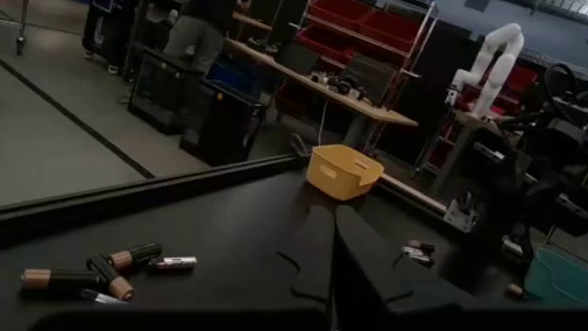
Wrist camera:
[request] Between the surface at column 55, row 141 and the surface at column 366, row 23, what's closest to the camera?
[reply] the surface at column 55, row 141
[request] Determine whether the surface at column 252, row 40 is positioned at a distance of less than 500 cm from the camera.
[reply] yes
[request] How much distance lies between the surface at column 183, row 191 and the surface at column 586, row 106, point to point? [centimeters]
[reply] 65 cm
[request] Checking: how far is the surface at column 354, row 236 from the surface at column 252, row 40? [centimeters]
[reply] 385 cm
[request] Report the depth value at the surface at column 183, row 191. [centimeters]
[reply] 47 cm
